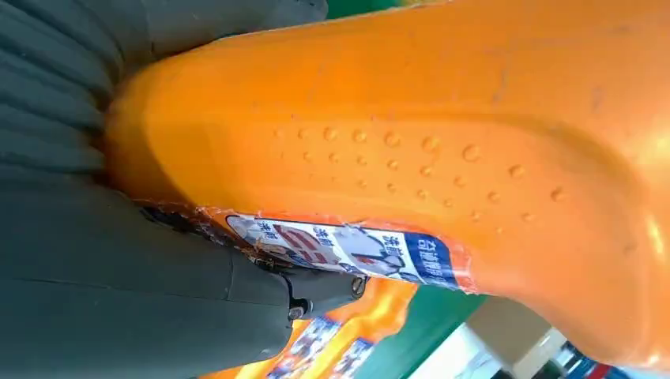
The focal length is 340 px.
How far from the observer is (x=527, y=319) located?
2.028 feet

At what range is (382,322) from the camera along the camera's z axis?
14.90 inches

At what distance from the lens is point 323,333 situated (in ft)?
1.103

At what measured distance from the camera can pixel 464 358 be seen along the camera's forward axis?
2.386 feet

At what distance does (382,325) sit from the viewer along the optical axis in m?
0.380

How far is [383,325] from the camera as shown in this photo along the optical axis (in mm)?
380

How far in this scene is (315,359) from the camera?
350 millimetres

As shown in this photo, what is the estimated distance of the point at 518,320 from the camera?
625 mm

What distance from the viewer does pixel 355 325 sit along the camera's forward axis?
1.214ft
